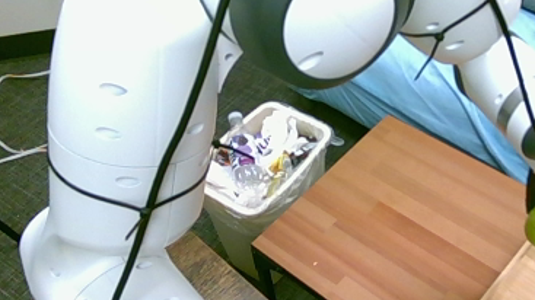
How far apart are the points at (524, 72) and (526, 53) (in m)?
0.036
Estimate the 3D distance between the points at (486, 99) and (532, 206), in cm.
28.3
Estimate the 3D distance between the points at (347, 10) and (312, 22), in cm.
2.1
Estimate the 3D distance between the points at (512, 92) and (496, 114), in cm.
3.4
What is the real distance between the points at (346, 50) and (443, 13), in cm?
13.7
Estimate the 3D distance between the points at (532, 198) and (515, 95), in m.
0.292
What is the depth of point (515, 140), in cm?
65.5
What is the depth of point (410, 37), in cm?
48.3
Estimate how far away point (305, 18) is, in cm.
31.9
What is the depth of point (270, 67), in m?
0.350
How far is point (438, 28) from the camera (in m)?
0.455
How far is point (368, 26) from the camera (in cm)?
33.3
